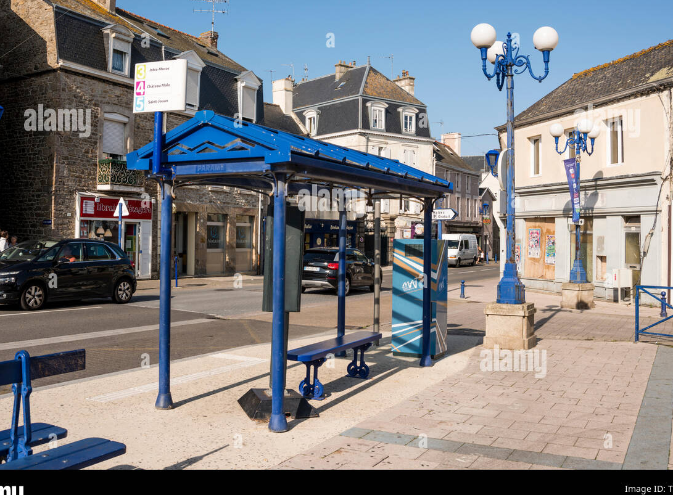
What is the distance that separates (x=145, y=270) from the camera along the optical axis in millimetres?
25800

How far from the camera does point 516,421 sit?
19.9 feet

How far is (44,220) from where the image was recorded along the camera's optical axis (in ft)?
72.2

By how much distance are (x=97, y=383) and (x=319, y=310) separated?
9.23 m

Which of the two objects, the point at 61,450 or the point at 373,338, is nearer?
the point at 61,450

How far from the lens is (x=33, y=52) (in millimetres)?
22629

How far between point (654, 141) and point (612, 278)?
4.22m

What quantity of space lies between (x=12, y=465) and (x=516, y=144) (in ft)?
79.3

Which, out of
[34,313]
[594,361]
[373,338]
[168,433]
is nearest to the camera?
[168,433]

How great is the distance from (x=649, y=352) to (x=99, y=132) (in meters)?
20.3

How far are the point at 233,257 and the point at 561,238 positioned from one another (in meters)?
15.6

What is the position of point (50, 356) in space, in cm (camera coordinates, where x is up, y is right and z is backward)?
(-69, -182, -397)

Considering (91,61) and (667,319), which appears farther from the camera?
(91,61)

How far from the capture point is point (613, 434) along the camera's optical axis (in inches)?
224

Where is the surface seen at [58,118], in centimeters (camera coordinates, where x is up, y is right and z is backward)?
(463, -994, -2201)

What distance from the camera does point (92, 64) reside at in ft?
75.4

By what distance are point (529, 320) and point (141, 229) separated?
1909 cm

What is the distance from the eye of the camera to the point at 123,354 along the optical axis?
30.6ft

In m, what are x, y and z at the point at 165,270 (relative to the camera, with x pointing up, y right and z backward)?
(-0.24, -1.74, -6.32)

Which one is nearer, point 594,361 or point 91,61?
point 594,361

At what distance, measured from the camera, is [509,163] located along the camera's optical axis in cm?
1014

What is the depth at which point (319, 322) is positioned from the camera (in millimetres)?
14021
